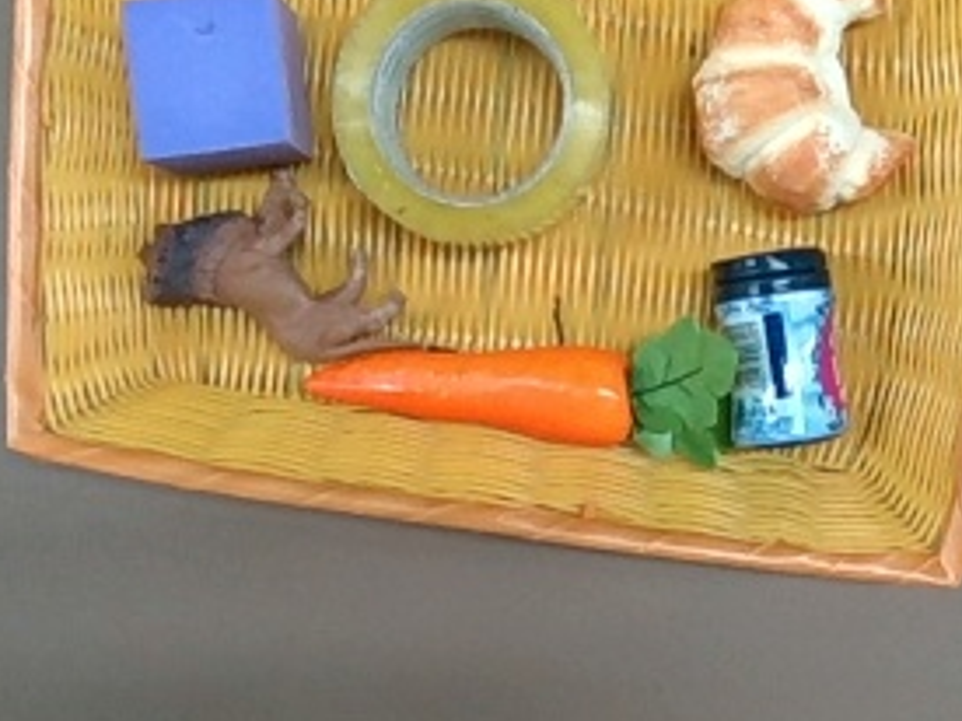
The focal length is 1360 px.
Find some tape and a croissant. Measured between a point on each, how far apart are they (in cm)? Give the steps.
Tape: pixel (439, 1), depth ≈ 54.2 cm
Croissant: pixel (781, 127), depth ≈ 54.0 cm
Offset across the image ≈ 14.6 cm
Depth offset = 54.2 − 54.0 = 0.2 cm
Distance = √(offset across the image² + depth offset²) = √(14.6² + 0.2²) = 14.6 cm
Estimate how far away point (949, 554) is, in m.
0.545
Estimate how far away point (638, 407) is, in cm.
57.1
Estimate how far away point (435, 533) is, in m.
0.611
